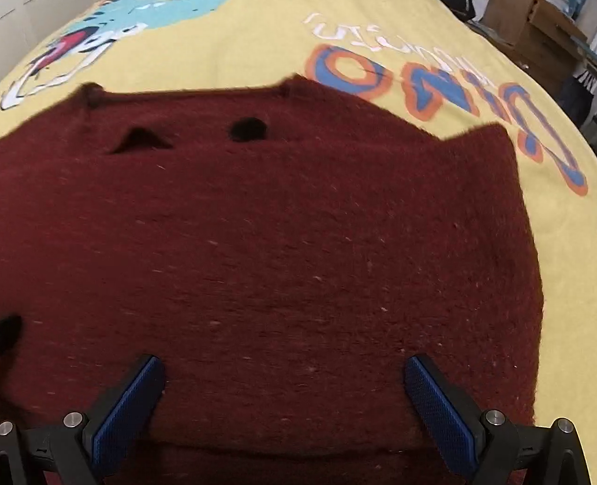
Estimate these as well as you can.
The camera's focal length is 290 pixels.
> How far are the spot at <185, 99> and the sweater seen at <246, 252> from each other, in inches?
5.3 inches
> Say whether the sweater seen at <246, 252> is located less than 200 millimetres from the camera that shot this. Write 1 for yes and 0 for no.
1
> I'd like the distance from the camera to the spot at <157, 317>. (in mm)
100 millimetres
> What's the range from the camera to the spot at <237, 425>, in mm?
85 millimetres
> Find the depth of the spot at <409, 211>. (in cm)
12.6 centimetres
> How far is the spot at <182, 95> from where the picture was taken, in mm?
178 millimetres
